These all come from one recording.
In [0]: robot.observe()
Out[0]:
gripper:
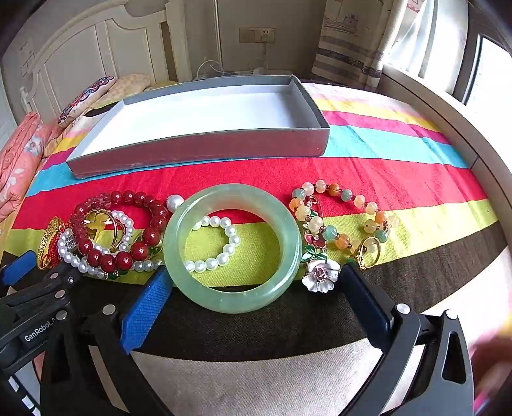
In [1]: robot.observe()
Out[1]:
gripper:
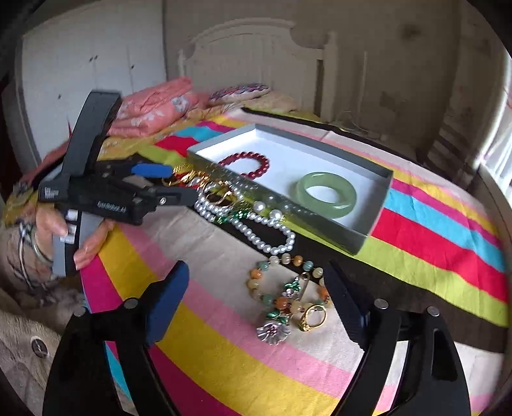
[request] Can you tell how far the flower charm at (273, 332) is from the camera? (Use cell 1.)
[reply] 12.3 cm or so.
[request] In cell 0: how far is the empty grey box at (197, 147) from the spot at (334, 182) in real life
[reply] It's about 12.1 cm.
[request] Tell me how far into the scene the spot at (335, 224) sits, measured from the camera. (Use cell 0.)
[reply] Approximately 13.3 cm.
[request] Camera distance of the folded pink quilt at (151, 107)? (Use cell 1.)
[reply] Somewhere near 92.5 cm.
